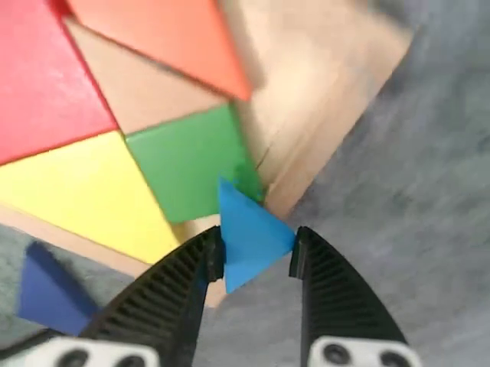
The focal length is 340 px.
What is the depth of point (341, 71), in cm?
10.3
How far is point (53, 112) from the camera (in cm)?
10.6
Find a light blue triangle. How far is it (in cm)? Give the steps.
Location: (246, 222)
Edges: (221, 236), (293, 231)
Apparent size = √((293 - 221)² + (236 - 231)²) = 72 px
Actual size ≈ 2.5 cm
Distance from the camera = focal length × actual size / apparent size = 340 × 2.5 / 72 = 11.8 cm
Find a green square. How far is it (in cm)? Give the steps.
Location: (191, 161)
Edges: (147, 182), (247, 150)
Apparent size = √((247 - 147)² + (182 - 150)²) = 105 px
Actual size ≈ 3.6 cm
Distance from the camera = focal length × actual size / apparent size = 340 × 3.6 / 105 = 11.7 cm
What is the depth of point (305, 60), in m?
0.103
